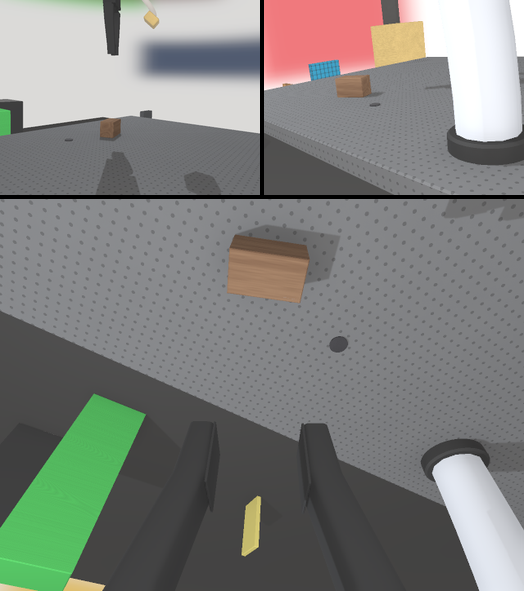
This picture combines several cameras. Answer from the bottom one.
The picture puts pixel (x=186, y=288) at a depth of 318 millimeters.
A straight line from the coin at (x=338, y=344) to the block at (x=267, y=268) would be 134 millimeters long.
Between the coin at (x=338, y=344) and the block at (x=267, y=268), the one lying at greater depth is the coin.
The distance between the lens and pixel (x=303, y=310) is 329 millimeters.
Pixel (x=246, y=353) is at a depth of 367 millimeters.
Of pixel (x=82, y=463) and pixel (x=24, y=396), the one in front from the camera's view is pixel (x=82, y=463).
